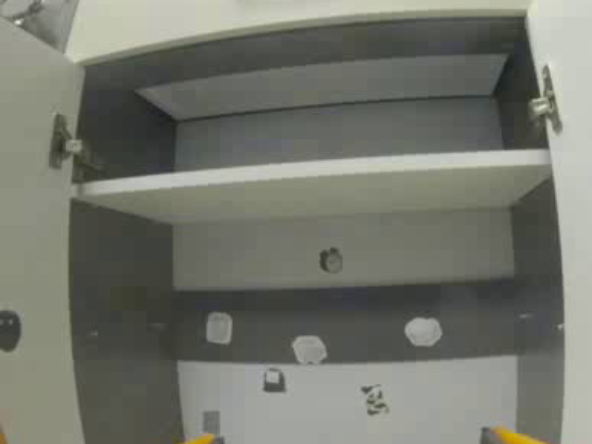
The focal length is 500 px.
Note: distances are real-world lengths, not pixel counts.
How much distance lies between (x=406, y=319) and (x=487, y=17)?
46.0cm

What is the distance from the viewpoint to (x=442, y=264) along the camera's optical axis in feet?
2.208

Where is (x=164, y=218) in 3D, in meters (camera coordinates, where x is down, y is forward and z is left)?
(-0.007, 0.675, 0.185)

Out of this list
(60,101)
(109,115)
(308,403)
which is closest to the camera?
(60,101)

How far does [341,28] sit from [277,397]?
1.865 feet

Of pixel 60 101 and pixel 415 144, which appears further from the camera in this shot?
pixel 415 144

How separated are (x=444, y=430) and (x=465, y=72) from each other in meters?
0.575

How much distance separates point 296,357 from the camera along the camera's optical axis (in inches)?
27.27

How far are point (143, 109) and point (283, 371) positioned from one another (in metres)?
0.472

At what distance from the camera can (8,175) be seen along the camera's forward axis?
1.346ft

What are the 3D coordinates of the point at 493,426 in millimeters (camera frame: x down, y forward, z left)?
(339, 622, -282)

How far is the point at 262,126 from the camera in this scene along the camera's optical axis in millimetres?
748

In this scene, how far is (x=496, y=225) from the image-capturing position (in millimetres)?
665

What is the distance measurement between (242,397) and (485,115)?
1.981 ft

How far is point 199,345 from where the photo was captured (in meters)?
0.722

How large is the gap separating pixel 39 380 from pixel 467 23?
60.2 cm

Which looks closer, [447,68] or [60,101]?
[60,101]

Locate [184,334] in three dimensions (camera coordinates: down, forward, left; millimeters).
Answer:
(194, 729, 174)

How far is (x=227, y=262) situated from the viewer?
2.405ft

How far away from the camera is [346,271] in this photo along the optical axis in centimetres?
69.8

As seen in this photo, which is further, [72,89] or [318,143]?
[318,143]

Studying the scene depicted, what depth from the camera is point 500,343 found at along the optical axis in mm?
640

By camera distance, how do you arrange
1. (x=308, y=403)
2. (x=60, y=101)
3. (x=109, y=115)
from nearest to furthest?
(x=60, y=101)
(x=109, y=115)
(x=308, y=403)
